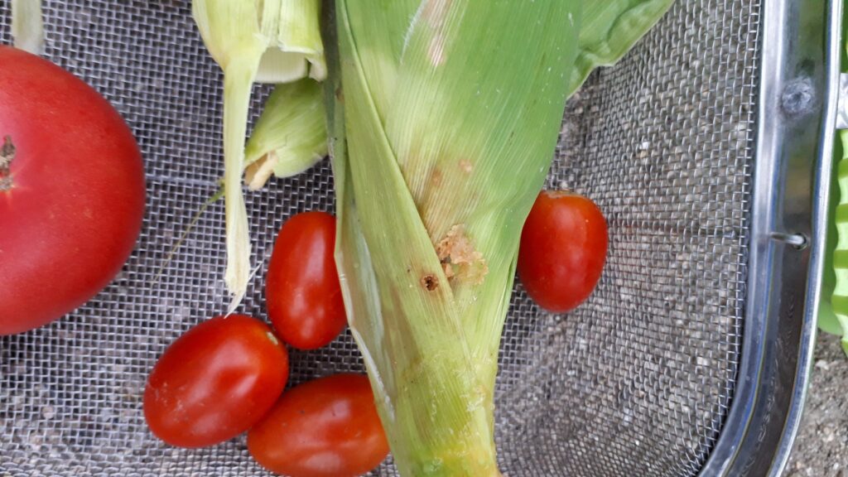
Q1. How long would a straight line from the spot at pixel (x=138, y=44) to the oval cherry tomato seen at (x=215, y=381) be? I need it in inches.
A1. 3.5 in.

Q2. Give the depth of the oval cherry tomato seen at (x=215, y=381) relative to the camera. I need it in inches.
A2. 7.4 in.

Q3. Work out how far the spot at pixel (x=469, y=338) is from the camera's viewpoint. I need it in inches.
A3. 6.3 in.

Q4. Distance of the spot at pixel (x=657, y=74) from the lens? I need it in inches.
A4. 8.2 in.

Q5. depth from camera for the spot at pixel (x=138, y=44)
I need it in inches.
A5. 8.2 in.

